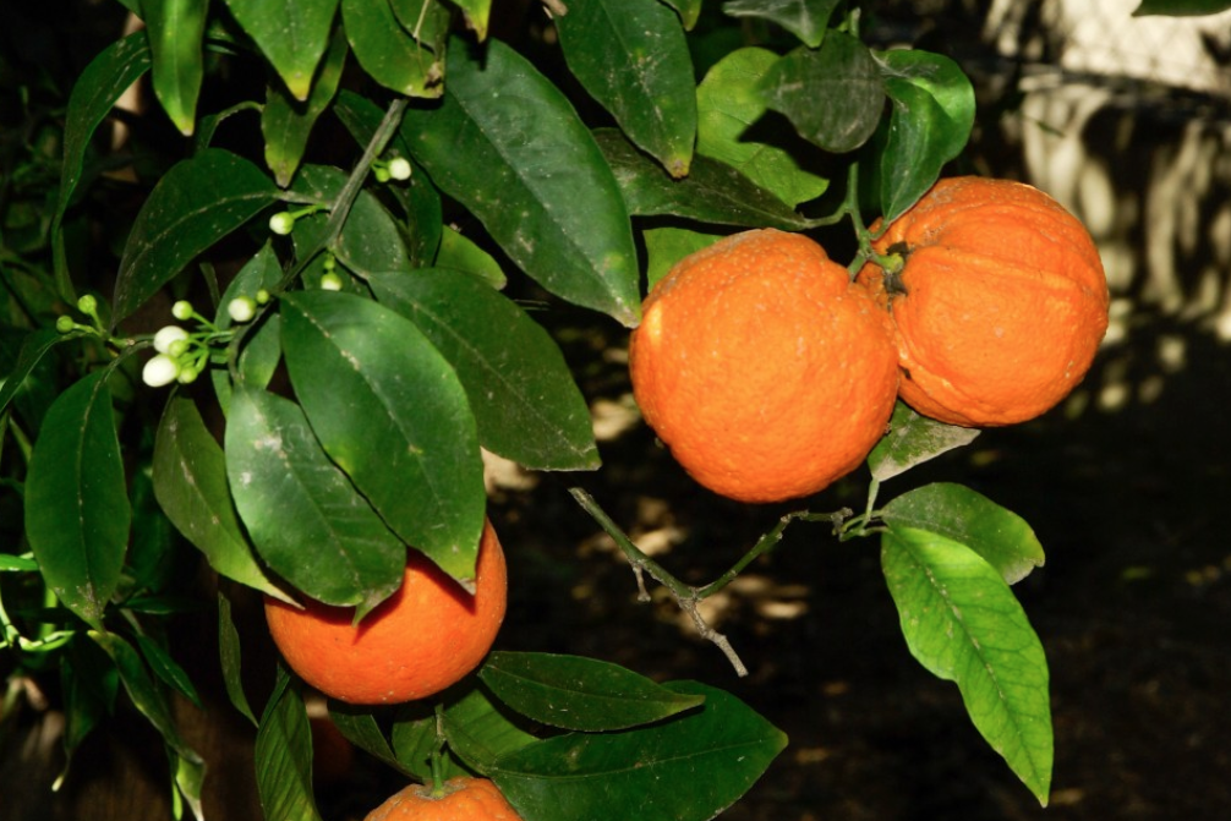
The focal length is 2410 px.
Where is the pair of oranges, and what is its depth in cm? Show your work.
Position in the image: (869, 339)
Edges: (639, 403), (1099, 267)
Apparent span = √((1099 − 639)² + (403 − 267)²) = 480 px
Real span ≈ 13.0 cm
Distance from the camera = focal length × real span ÷ apparent span = 2410 × 13.0 ÷ 480 = 65.3 cm
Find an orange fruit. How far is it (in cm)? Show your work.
Position in the image: (765, 367)
Edges: (687, 256), (840, 476)
Apparent span = √((840 − 687)² + (476 − 256)²) = 268 px
Real span ≈ 7.2 cm
Distance from the camera = focal length × real span ÷ apparent span = 2410 × 7.2 ÷ 268 = 64.7 cm
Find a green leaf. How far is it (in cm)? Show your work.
Position in the image: (641, 776)
Edges: (512, 805), (786, 739)
Apparent span = √((786 − 512)² + (805 − 739)²) = 282 px
Real span ≈ 8.2 cm
Distance from the camera = focal length × real span ÷ apparent span = 2410 × 8.2 ÷ 282 = 70.1 cm
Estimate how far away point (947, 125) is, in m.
0.646
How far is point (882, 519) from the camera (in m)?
0.719
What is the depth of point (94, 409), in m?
0.638
